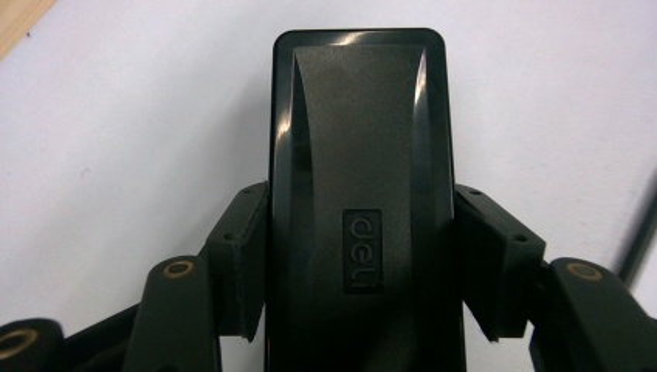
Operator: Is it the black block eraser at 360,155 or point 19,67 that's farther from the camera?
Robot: Point 19,67, I'd say.
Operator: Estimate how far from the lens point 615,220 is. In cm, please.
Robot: Roughly 12.6 centimeters from the viewpoint.
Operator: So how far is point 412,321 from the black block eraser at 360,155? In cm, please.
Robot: Straight line: 4.0 centimeters.
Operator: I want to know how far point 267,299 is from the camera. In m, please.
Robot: Maybe 0.079 meters.
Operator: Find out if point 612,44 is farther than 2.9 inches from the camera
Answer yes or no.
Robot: yes
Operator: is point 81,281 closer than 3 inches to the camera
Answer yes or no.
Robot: no
